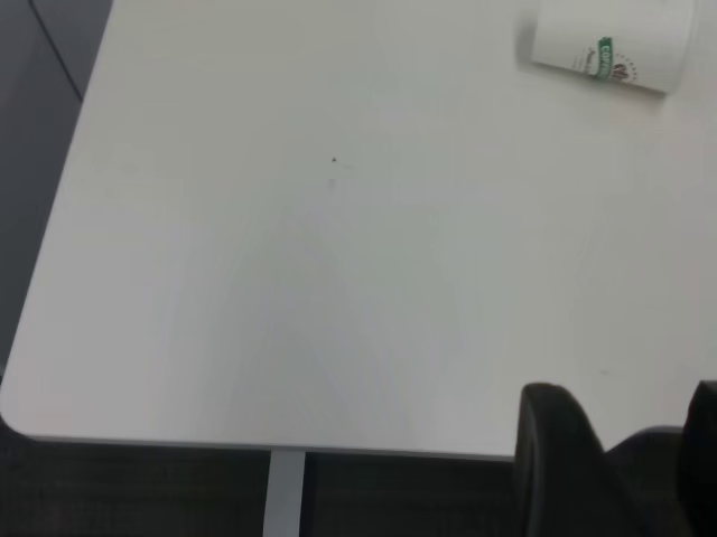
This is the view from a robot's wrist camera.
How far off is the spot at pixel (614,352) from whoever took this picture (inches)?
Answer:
Maybe 19.2 inches.
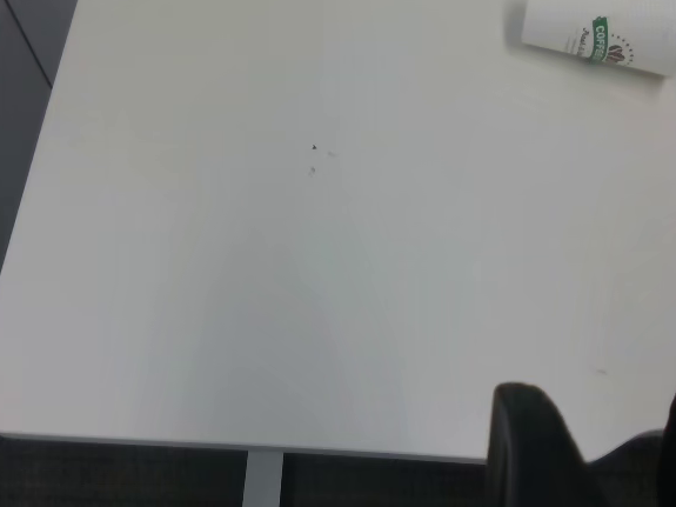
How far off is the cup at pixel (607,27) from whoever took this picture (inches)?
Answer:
Maybe 22.0 inches.
